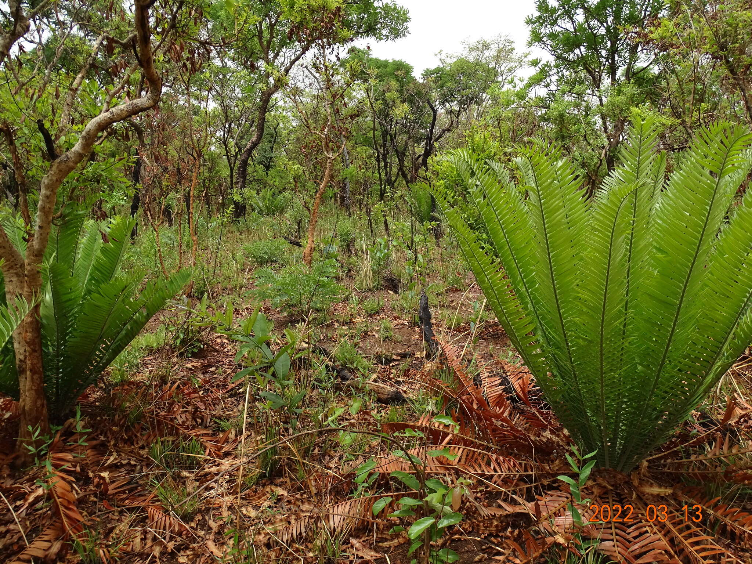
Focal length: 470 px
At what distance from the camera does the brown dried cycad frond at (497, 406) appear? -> approx. 234cm
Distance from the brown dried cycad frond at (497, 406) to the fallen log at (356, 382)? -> approx. 100cm
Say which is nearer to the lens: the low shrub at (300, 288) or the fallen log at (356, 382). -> the fallen log
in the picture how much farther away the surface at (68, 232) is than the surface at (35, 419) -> approx. 52cm
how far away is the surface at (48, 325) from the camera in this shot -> approx. 243cm
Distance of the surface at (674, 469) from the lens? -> approx. 207cm
